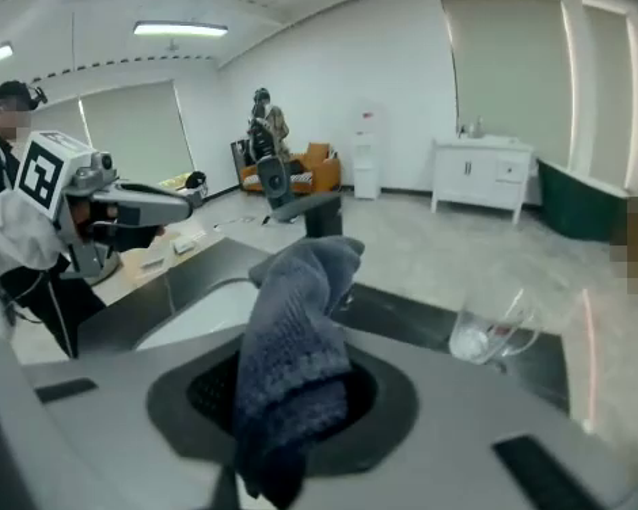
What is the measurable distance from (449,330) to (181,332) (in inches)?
17.35

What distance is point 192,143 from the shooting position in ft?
9.493

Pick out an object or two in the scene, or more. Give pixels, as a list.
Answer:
- cloth [295,346]

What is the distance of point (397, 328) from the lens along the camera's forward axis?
29.6 centimetres

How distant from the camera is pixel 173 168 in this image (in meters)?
2.840

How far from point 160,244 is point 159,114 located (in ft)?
9.973

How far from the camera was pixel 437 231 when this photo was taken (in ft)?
6.054

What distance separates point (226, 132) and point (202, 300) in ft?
13.604

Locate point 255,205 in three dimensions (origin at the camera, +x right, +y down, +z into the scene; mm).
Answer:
(-943, -738, 2903)

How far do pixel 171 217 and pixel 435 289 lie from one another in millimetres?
1482

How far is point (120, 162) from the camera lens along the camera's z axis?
208.6 cm

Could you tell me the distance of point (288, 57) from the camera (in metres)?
2.154

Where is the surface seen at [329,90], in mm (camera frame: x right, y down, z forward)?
(216, -2229, 2269)

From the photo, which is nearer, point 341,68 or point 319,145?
point 341,68

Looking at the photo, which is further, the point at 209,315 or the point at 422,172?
the point at 422,172

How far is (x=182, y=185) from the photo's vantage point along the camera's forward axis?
3099 millimetres

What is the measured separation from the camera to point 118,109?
5.672ft

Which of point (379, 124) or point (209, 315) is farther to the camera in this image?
point (379, 124)
